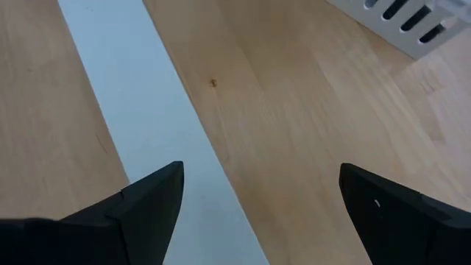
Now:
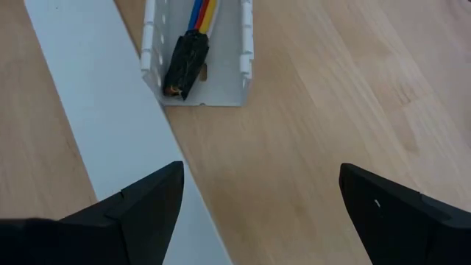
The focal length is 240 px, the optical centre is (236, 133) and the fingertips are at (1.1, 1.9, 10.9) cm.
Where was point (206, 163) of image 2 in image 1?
[232, 155]
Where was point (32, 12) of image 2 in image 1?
[65, 12]
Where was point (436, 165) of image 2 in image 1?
[464, 154]
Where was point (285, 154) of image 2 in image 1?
[309, 146]
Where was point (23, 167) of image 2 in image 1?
[58, 164]
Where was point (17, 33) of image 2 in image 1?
[53, 33]
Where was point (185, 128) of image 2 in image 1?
[210, 118]
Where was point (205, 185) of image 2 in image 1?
[234, 176]
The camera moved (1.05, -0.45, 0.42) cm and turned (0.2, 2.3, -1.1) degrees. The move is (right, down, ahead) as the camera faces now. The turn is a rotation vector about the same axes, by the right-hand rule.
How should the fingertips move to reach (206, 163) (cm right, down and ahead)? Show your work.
In image 1: (232, 155)
Lens distortion: small
With the camera's turn undone = (232, 155) rotated by (-0.2, -2.3, 1.1) degrees = (222, 156)
Shift in x = 222 - 206 = 16 px
Pixels from centre = 222 - 236 = -14 px
Depth = (focal length * move right - pixels from centre * move ahead) / shift = (240 * 1.05 - (-14) * 0.42) / 16 = (252 - (-5.88)) / 16 = 257.88 / 16 = 16.1 cm
Right of the camera = (x - centre x) * depth / focal length = (206 - 236) * 16.1 / 240 = -2.0 cm
Down from the camera = (y - centre y) * depth / focal length = (163 - 133) * 16.1 / 240 = 2.0 cm
From the fingertips = (right, down, depth) - fingertips = (-2.0, 2.0, 16.1) - (1.1, 1.9, 10.9) = (-3.1, 0.1, 5.2) cm
Is that point where the fingertips would close? no
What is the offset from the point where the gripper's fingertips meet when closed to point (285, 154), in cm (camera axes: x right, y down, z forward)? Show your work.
In image 1: (309, 146)
Lens distortion: small
With the camera's turn undone = (309, 146) rotated by (-0.2, -2.3, 1.1) degrees = (298, 148)
Shift in x = 298 - 285 = 13 px
Pixels from centre = 298 - 236 = 62 px
Depth = (focal length * move right - pixels from centre * move ahead) / shift = (240 * 1.05 - 62 * 0.42) / 13 = (252 - 26.04) / 13 = 225.96 / 13 = 17.4 cm
Right of the camera = (x - centre x) * depth / focal length = (285 - 236) * 17.4 / 240 = 3.6 cm
Down from the camera = (y - centre y) * depth / focal length = (154 - 133) * 17.4 / 240 = 1.5 cm
From the fingertips = (right, down, depth) - fingertips = (3.6, 1.5, 17.4) - (1.1, 1.9, 10.9) = (2.5, -0.4, 6.5) cm
Is that point where the fingertips would close? no
